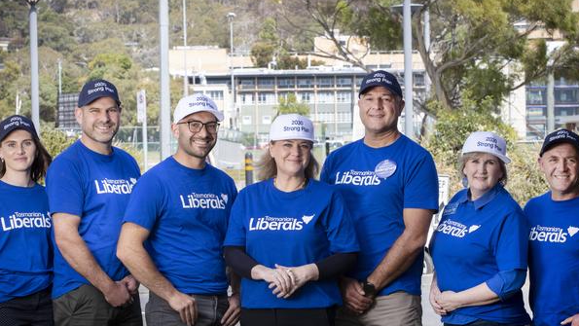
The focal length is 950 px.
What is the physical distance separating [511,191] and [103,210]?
13193 millimetres

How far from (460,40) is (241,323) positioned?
25.7m

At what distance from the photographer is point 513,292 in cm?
513

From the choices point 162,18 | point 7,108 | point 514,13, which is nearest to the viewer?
point 162,18

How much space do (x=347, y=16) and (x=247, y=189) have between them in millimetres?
25745

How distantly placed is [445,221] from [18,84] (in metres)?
75.9

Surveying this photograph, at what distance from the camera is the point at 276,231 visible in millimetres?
5165

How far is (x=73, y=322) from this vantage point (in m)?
5.59

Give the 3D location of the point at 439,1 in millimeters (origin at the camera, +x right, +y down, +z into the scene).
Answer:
(4679, -5043, 29697)

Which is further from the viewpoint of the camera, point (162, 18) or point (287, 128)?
point (162, 18)

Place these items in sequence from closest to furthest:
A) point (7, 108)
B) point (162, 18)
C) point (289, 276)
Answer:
point (289, 276)
point (162, 18)
point (7, 108)

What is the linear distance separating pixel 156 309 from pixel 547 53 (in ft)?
90.3

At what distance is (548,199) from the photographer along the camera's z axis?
5447mm

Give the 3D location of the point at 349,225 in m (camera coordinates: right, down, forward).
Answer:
(0.33, 0.35, 5.27)

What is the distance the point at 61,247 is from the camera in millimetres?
5460

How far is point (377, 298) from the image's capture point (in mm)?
5599

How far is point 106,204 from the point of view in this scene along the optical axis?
220 inches

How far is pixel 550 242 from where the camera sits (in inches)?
207

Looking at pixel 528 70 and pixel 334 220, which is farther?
pixel 528 70

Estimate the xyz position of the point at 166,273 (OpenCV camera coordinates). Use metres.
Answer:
(-0.70, 0.63, 5.40)

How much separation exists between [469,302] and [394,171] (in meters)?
0.89

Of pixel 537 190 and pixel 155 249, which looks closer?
pixel 155 249

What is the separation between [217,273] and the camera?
5459 mm
